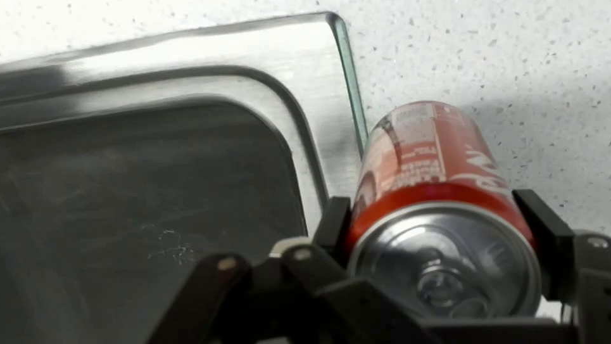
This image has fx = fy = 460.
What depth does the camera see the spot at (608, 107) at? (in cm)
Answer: 23 centimeters
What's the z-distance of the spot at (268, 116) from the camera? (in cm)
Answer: 28 centimeters
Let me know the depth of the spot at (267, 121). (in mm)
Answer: 287 millimeters
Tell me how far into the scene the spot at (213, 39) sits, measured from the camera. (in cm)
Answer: 27 centimeters
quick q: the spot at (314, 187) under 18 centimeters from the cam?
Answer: No
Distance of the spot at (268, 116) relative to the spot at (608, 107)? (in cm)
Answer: 19 centimeters
